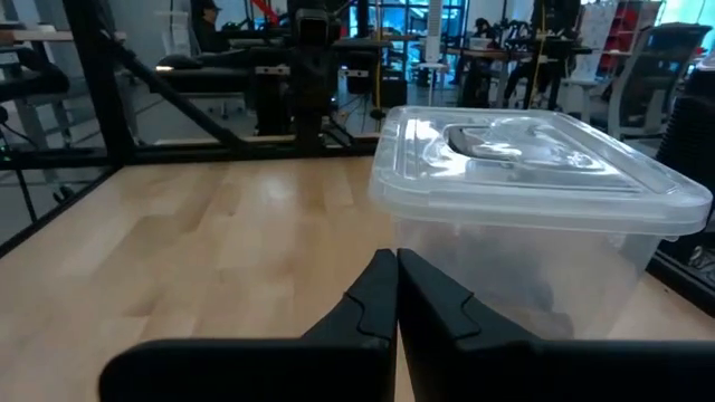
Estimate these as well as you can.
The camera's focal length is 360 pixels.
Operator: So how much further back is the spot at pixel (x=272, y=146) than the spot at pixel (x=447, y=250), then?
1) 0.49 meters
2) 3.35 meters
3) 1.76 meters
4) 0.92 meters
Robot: 1) 0.49 meters
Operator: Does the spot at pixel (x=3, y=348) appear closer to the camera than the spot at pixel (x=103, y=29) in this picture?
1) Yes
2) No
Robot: 1) Yes
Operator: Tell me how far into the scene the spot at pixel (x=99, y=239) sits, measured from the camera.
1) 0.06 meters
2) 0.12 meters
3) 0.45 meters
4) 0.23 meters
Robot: 3) 0.45 meters
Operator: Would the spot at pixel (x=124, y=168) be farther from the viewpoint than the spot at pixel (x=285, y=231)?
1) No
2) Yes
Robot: 2) Yes
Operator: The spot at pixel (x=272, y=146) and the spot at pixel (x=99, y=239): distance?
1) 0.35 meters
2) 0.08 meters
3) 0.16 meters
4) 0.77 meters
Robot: 1) 0.35 meters
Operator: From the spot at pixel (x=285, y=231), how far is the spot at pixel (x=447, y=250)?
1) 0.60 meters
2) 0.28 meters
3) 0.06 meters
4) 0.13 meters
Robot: 2) 0.28 meters
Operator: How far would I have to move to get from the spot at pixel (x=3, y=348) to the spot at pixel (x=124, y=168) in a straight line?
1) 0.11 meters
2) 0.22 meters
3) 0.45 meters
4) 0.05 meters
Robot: 3) 0.45 meters
